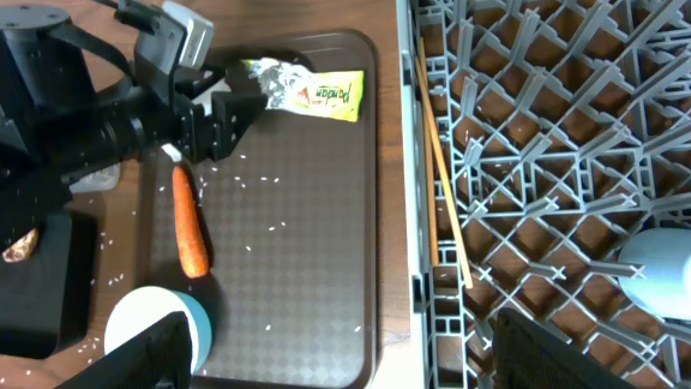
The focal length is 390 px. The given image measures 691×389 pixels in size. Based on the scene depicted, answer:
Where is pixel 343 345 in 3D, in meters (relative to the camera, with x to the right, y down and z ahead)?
(-0.002, 0.160, 0.411)

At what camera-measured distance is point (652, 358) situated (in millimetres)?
331

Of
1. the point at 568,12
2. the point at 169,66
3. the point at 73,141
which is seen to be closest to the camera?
the point at 73,141

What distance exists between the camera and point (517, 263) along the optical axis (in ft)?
1.232

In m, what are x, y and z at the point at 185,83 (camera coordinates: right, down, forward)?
(-0.156, -0.108, 0.378)

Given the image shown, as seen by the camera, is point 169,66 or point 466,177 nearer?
point 169,66

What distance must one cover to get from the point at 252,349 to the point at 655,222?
1.376ft

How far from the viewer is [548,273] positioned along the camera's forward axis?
335mm

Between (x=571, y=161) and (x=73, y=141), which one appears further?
(x=571, y=161)

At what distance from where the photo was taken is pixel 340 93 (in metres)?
0.443

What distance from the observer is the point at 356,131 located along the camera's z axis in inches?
17.32

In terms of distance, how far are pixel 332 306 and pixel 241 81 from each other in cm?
28.9

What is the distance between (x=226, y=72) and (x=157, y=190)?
0.172 metres

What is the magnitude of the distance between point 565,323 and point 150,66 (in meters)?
0.433

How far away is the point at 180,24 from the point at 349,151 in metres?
0.207

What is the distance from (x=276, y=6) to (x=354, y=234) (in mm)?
303

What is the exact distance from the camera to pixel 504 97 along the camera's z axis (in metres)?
0.393

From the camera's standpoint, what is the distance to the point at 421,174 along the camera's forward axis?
0.357m

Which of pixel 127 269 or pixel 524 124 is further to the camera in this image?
pixel 127 269

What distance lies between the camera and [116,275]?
19.43 inches

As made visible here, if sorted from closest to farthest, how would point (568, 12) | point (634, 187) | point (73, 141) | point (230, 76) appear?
point (73, 141) < point (634, 187) < point (568, 12) < point (230, 76)

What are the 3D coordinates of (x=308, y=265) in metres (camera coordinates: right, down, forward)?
(-0.041, 0.079, 0.432)

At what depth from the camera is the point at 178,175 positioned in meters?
0.471
